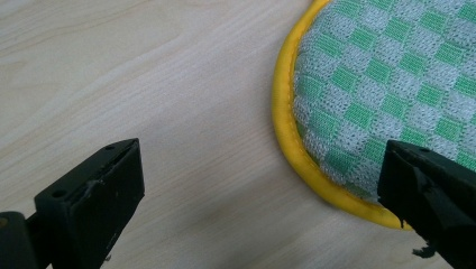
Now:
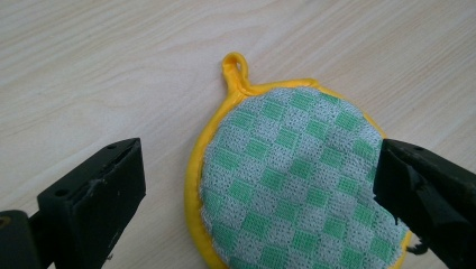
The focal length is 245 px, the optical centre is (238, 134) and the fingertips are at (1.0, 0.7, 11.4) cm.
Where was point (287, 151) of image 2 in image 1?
[397, 44]
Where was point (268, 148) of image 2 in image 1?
[376, 38]
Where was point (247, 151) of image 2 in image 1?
[351, 40]
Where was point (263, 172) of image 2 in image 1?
[368, 62]
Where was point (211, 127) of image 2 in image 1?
[305, 21]
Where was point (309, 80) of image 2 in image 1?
out of view
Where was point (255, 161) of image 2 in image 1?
[360, 51]
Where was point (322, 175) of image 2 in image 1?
[437, 72]
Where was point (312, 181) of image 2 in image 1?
[424, 77]
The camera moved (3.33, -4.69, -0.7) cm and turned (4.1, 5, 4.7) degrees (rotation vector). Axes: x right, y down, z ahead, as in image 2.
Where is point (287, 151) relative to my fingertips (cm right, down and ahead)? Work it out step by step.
In image 1: (397, 44)
Lens distortion: small
Corrected for the turn = (397, 44) rotated by (-4.1, -5, -4.7) degrees = (358, 56)
Shift in y = 56 - 151 = -95 px
Pixels from centre = 56 - 134 = -78 px
Depth = (focal length × move down - pixels from centre × move ahead) / shift = (245 × (-4.69) - (-78) × (-0.7)) / (-95) = (-1149.05 - 54.6) / (-95) = -1203.65 / (-95) = 12.7 cm
Right of the camera = (x - centre x) × depth / focal length = (287 - 238) × 12.7 / 245 = 2.5 cm
Down from the camera = (y - centre y) × depth / focal length = (151 - 134) × 12.7 / 245 = 0.9 cm
From the fingertips = (right, down, depth) - fingertips = (2.5, 0.9, 12.7) - (1.0, 0.7, 11.4) = (1.5, 0.2, 1.3) cm
Between the fingers? maybe
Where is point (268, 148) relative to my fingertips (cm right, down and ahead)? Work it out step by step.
In image 1: (376, 38)
Lens distortion: small
Corrected for the turn = (376, 38) rotated by (-4.1, -5, -4.7) degrees = (339, 52)
Shift in y = 52 - 148 = -96 px
Pixels from centre = 52 - 134 = -82 px
Depth = (focal length × move down - pixels from centre × move ahead) / shift = (245 × (-4.69) - (-82) × (-0.7)) / (-96) = (-1149.05 - 57.4) / (-96) = -1206.45 / (-96) = 12.6 cm
Right of the camera = (x - centre x) × depth / focal length = (268 - 238) × 12.6 / 245 = 1.5 cm
Down from the camera = (y - centre y) × depth / focal length = (148 - 134) × 12.6 / 245 = 0.7 cm
From the fingertips = (right, down, depth) - fingertips = (1.5, 0.7, 12.6) - (1.0, 0.7, 11.4) = (0.5, 0.0, 1.2) cm
Between the fingers? maybe
